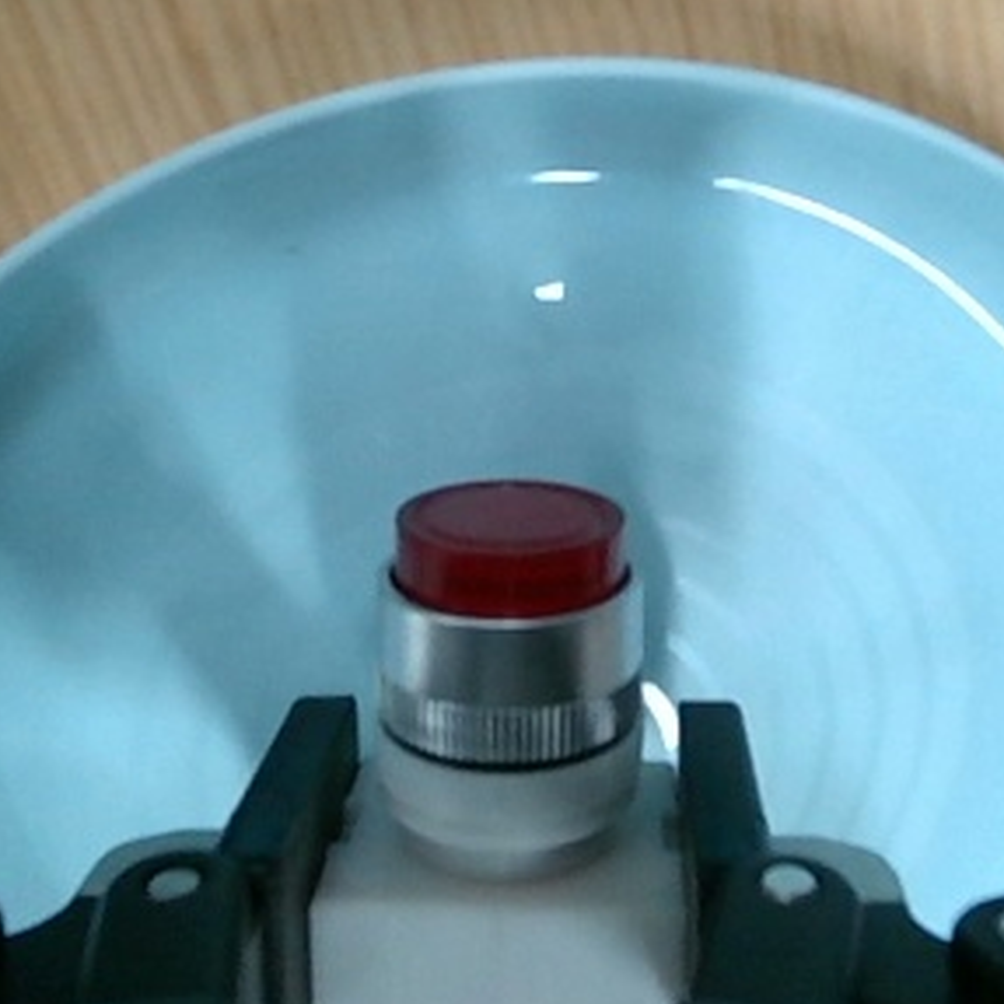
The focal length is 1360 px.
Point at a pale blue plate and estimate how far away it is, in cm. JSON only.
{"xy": [942, 474], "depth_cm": 16.5}
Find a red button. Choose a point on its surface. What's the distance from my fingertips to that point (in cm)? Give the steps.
Where the fingertips would meet: pixel (513, 825), depth ≈ 16.4 cm
Red button: pixel (512, 543), depth ≈ 13.1 cm
Forward = object depth - fingertip depth = 13.1 - 16.4 = -3.3 cm
Right of the fingertips ≈ 0.2 cm
Down from the fingertips ≈ -4.0 cm
Distance = √(forward² + right² + down²) = √((-3.3)² + 0.2² + (-4.0)²) = 5.2 cm
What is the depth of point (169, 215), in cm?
13.3
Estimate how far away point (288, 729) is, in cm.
15.1
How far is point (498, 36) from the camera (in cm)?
14.6
